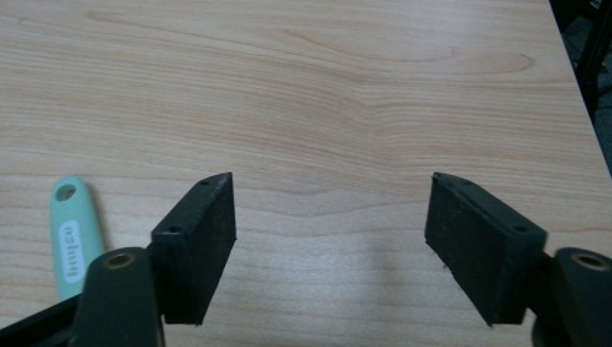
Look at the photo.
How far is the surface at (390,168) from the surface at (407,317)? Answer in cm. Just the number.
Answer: 6.2
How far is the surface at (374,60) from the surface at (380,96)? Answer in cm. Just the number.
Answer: 2.5
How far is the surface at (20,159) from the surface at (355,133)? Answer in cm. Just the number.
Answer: 15.4
